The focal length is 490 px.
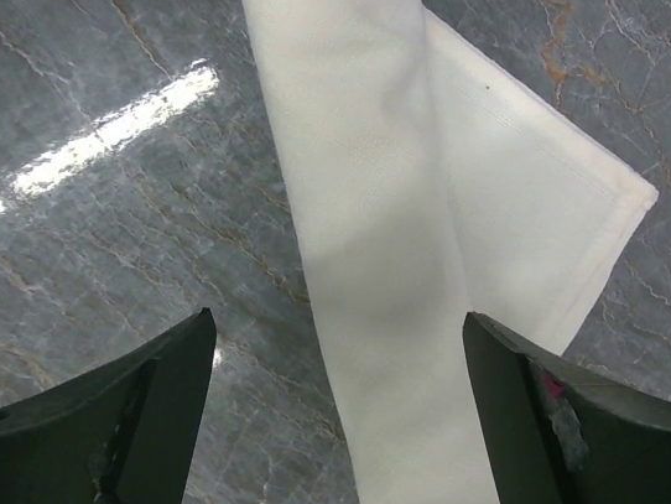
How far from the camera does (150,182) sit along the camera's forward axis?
0.596ft

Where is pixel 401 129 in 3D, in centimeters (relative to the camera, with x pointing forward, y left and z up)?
(16.6, -2.3, 4.2)

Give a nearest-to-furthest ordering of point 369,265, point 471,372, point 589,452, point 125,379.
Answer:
point 589,452 → point 125,379 → point 471,372 → point 369,265

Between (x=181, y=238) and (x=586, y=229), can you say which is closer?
(x=181, y=238)

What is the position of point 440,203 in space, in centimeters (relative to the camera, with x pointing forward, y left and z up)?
(17.9, -3.9, 1.8)

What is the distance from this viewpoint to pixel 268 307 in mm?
194

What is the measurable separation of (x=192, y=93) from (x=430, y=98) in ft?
0.286

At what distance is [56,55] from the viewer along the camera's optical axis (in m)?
0.172

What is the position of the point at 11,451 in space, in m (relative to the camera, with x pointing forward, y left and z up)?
(0.059, 0.040, -0.024)

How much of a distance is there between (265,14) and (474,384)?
13.1 centimetres

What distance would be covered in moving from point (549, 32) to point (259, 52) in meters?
0.118

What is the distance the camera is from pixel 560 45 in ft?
0.636

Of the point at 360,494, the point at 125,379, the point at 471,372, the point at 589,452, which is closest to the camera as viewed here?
the point at 589,452

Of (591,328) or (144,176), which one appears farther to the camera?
(591,328)

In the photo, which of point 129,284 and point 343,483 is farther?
point 343,483

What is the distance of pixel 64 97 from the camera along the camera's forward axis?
6.85 inches

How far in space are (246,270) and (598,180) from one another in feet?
0.499

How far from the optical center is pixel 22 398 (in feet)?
0.611

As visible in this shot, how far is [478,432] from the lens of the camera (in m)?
0.190

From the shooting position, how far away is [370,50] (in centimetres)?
15.7

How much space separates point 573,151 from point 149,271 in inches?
7.04

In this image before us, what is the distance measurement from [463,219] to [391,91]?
6.4 cm

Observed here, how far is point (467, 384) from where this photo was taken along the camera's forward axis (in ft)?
0.610
